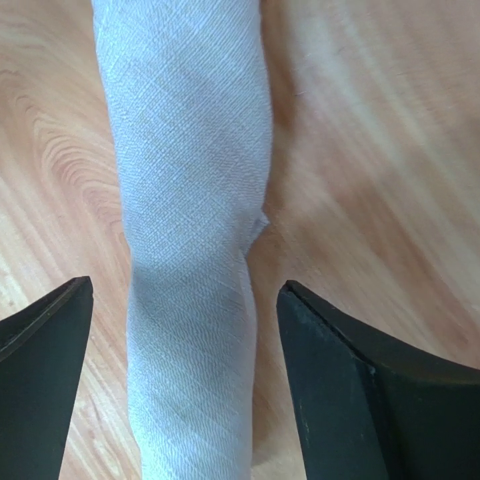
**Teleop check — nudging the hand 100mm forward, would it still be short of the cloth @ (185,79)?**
no

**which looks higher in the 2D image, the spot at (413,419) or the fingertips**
the fingertips

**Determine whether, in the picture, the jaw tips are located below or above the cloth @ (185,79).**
below

